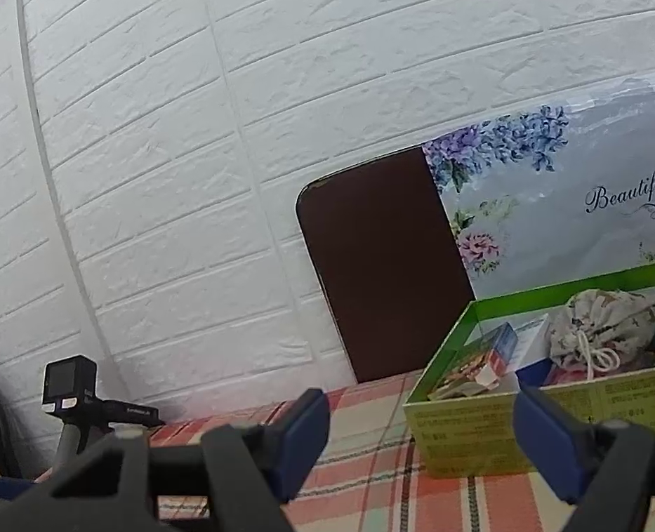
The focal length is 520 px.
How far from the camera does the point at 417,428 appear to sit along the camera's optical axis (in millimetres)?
349

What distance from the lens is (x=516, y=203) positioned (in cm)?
53.6

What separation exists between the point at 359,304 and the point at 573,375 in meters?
0.299

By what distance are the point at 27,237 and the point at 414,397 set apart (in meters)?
0.673

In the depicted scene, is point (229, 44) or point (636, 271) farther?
point (229, 44)

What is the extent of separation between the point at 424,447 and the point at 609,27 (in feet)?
1.650

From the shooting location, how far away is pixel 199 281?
2.206 ft

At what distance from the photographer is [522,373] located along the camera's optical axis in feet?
1.185

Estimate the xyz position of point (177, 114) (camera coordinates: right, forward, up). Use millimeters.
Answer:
(-198, 638, 192)

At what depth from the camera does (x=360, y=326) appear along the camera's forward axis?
61.3cm

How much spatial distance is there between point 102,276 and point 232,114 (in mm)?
299

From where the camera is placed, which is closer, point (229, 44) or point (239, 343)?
point (229, 44)

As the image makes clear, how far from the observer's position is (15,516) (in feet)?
0.197

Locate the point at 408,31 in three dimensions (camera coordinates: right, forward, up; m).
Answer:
(0.084, 0.555, 0.270)

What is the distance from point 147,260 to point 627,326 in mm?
586

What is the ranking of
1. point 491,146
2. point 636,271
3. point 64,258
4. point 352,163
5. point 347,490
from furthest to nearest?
point 64,258 > point 352,163 > point 491,146 > point 636,271 > point 347,490

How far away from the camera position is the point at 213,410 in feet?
2.313

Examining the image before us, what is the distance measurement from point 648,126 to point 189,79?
1.817ft

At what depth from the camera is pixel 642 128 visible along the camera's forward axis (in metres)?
0.487

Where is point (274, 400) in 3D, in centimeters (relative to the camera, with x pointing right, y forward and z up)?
(-7.4, 67.8, -17.6)

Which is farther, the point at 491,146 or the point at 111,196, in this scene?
the point at 111,196

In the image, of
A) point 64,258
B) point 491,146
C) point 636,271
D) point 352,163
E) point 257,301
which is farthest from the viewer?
point 64,258

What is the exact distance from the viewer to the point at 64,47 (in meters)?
0.662
